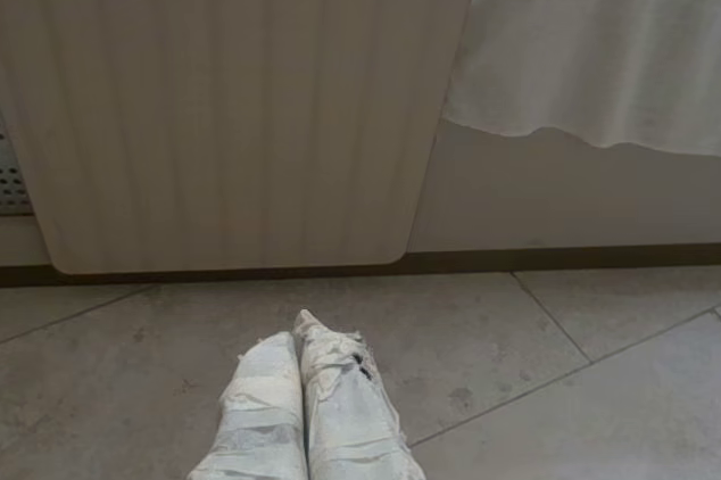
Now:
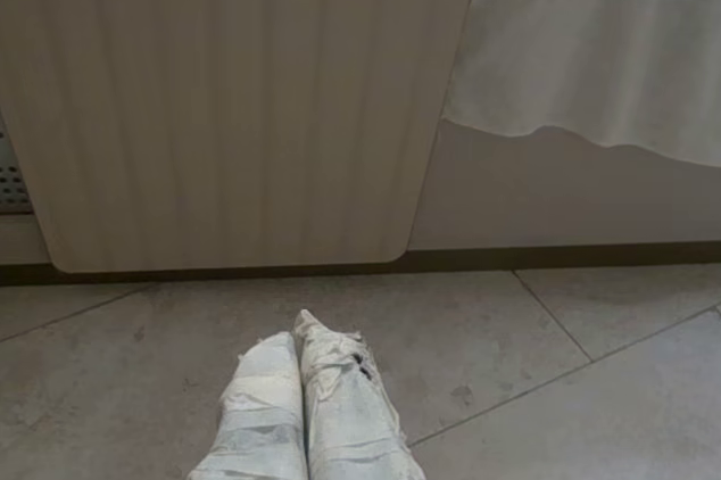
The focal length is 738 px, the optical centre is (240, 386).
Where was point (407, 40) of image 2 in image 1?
[407, 42]
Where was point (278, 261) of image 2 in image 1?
[277, 262]
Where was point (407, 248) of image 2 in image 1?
[406, 250]
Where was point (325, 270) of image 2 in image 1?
[325, 271]
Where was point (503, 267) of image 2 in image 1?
[502, 269]
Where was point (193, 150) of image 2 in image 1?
[193, 152]
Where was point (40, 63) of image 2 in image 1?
[40, 65]
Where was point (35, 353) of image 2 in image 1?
[35, 354]
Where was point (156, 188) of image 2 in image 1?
[156, 189]
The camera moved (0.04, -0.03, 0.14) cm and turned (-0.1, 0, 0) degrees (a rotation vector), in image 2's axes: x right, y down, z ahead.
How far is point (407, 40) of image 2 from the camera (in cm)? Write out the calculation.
Same point in image 1: (407, 42)
Lens distortion: small
Without the rotation = (407, 42) rotated by (0.1, 0, 0) degrees = (407, 40)
Disparity in x = 407 − 407 = 0 px, too small to triangulate
Estimated depth ≈ 62.6 cm
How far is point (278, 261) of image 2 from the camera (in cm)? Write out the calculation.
Same point in image 1: (277, 262)
Lens distortion: small
Without the rotation = (277, 262) rotated by (0.1, 0, 0) degrees = (277, 261)
Disparity in x = 277 − 278 = -1 px, too small to triangulate
Estimated depth ≈ 87.1 cm
